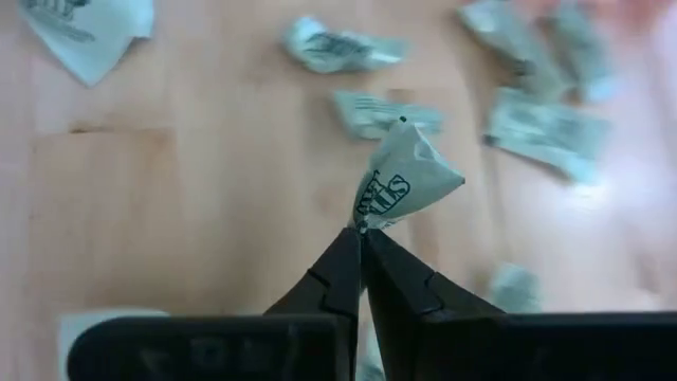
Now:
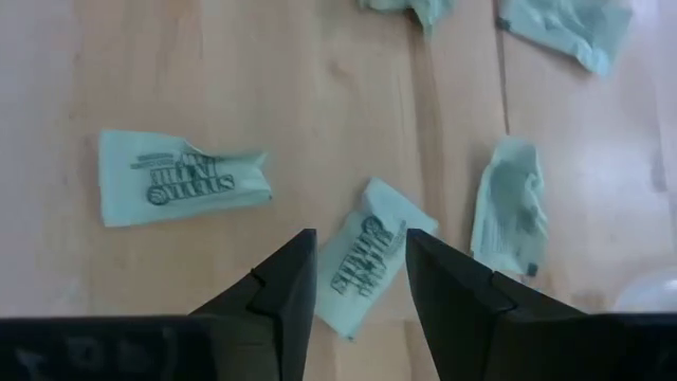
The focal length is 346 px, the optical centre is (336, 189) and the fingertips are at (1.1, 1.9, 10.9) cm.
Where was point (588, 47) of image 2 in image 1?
[571, 157]
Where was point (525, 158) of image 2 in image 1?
[523, 283]
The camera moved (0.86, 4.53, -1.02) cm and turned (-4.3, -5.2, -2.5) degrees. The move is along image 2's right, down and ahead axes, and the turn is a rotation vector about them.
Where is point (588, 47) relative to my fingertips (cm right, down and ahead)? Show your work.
Match in image 1: (571, 157)
Lens distortion: small
Without the rotation = (571, 157) rotated by (4.3, 5.2, 2.5) degrees = (624, 139)
Shift in y = 139 − 47 = 92 px
Pixels from centre = 139 − 189 = -50 px
Depth = (focal length × move down − pixels from centre × move ahead) ÷ shift = (346 × 4.53 − (-50) × (-1.02)) ÷ 92 = (1567.38 − 51) ÷ 92 = 1516.38 ÷ 92 = 16.5 cm
Right of the camera ≈ 12.2 cm
Down from the camera ≈ -6.9 cm
Offset = (right, down, depth) − fingertips = (12.2, -6.9, 16.5) − (1.1, 1.9, 10.9) = (11.1, -8.8, 5.6) cm
Between the fingers? no
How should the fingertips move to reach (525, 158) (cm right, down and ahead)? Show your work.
Match in image 1: (523, 283)
Lens distortion: small
Without the rotation = (523, 283) rotated by (4.3, 5.2, 2.5) degrees = (558, 269)
Shift in y = 269 − 158 = 111 px
Pixels from centre = 269 − 189 = 80 px
Depth = (focal length × move down − pixels from centre × move ahead) ÷ shift = (346 × 4.53 − 80 × (-1.02)) ÷ 111 = (1567.38 − (-81.6)) ÷ 111 = 1648.98 ÷ 111 = 14.9 cm
Right of the camera = (x − centre x) × depth ÷ focal length = (525 − 336) × 14.9 ÷ 346 = 8.1 cm
Down from the camera = (y − centre y) × depth ÷ focal length = (158 − 189) × 14.9 ÷ 346 = -1.3 cm
Offset = (right, down, depth) − fingertips = (8.1, -1.3, 14.9) − (1.1, 1.9, 10.9) = (7.0, -3.2, 4.0) cm
Between the fingers? no
